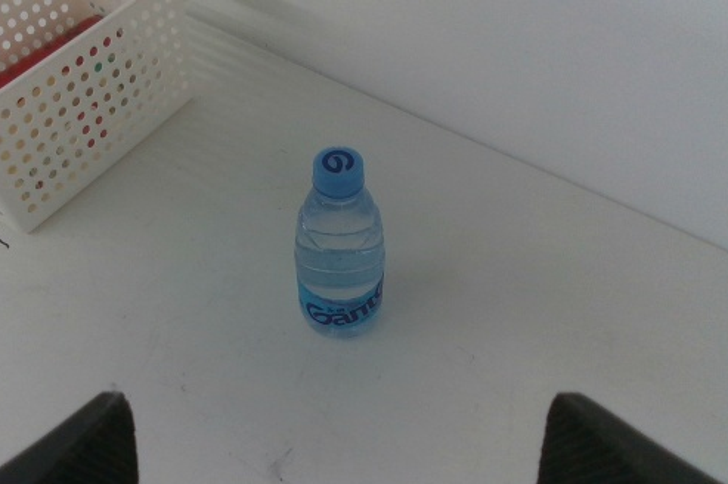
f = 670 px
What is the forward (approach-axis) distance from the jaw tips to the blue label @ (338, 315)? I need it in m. 0.347
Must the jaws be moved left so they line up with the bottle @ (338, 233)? no
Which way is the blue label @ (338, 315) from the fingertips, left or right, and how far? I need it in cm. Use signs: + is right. 2.1
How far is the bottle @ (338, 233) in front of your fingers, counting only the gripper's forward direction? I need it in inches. 12.3
